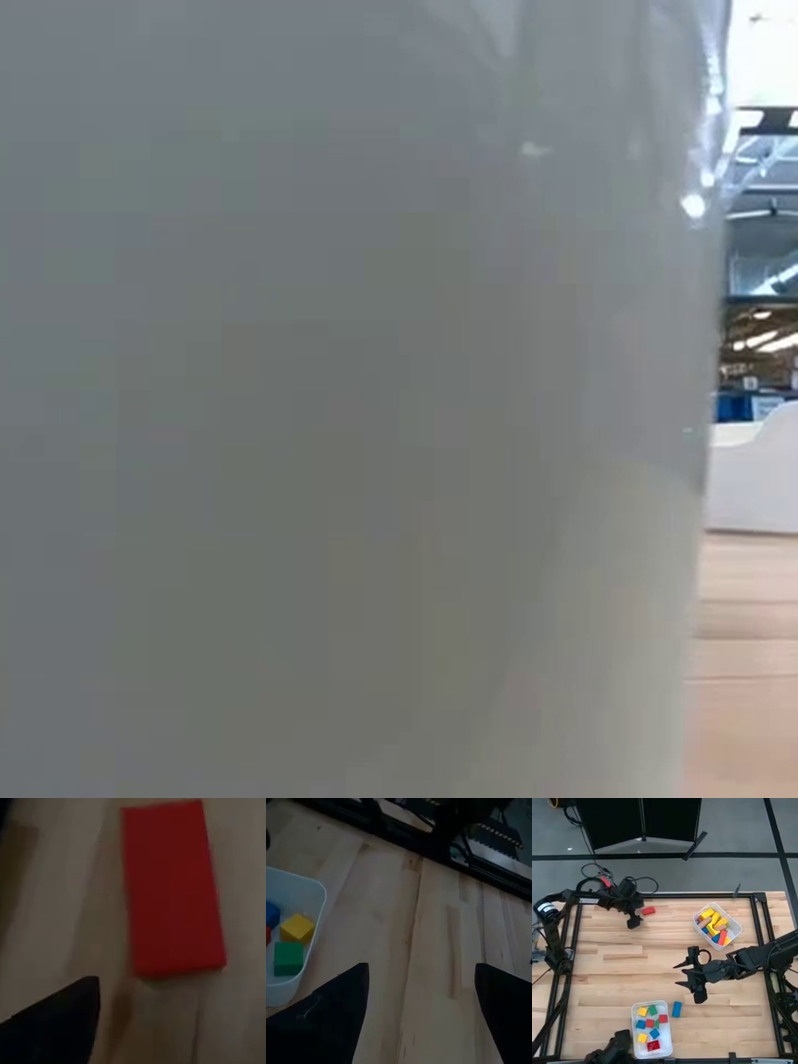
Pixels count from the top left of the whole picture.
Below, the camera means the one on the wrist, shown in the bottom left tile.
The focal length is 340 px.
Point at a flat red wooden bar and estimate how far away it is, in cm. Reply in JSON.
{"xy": [172, 886], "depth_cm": 11.8}
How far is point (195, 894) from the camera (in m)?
0.117
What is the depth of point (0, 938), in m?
0.134
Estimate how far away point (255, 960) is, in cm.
12.5
